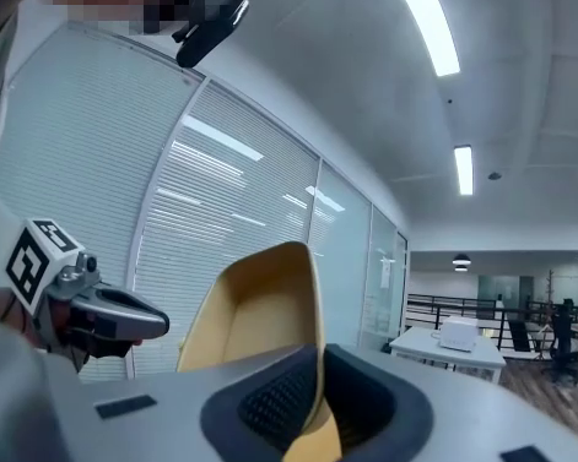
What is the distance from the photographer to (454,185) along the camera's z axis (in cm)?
283.6

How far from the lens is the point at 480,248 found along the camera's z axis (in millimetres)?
2528

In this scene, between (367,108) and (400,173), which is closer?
(367,108)

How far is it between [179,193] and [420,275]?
6277 mm

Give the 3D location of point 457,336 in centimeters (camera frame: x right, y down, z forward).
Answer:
(144.0, 90.0, 104.3)

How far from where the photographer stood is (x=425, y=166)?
9.059 feet

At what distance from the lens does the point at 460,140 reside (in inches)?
81.84

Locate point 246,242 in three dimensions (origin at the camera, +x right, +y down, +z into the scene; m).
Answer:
(-0.263, 0.065, 1.131)

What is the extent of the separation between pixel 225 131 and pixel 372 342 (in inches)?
116.18

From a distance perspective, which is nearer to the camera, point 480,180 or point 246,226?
point 246,226

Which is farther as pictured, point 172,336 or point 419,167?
point 419,167

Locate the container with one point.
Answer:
[254,310]

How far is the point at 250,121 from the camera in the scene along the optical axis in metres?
1.223

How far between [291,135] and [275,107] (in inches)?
10.40

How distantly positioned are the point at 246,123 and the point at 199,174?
1.671 ft

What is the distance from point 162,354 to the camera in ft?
2.417

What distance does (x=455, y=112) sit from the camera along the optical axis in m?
1.729

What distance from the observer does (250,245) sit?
1.149m
